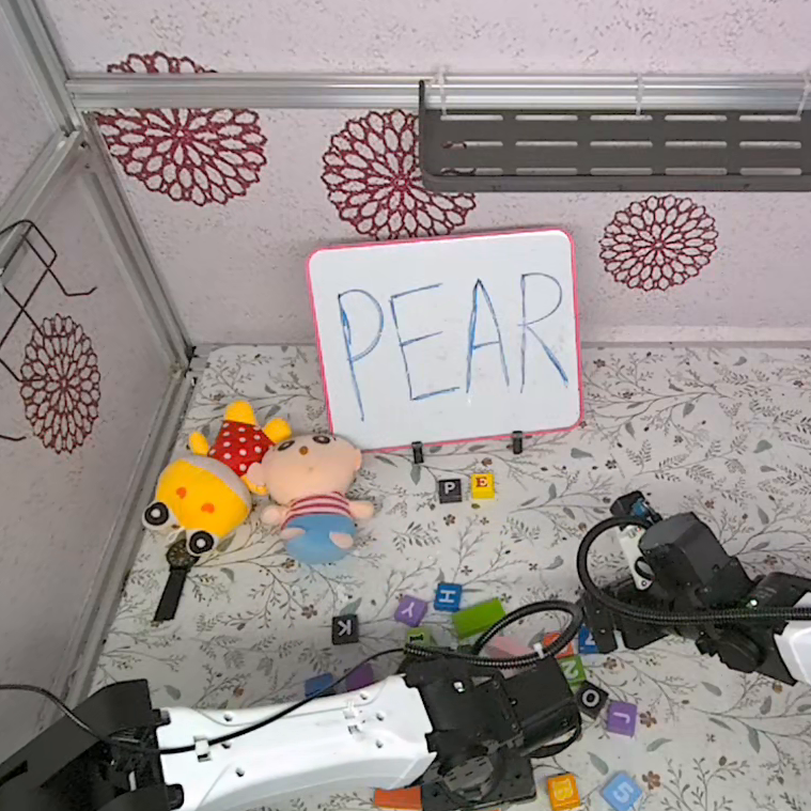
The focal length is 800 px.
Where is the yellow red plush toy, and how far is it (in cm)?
(205, 495), 98.4 cm
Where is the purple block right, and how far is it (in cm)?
(624, 718), 86.7 cm
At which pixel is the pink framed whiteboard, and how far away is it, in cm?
(450, 338), 106.2 cm
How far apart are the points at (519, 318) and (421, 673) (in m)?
0.58
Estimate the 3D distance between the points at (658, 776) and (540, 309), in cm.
58.2
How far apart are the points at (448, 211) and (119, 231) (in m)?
0.44
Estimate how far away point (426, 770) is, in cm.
55.3
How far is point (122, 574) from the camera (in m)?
1.01
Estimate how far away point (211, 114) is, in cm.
98.4
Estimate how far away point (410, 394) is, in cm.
106.7
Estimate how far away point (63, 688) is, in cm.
94.7
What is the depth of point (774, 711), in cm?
88.6
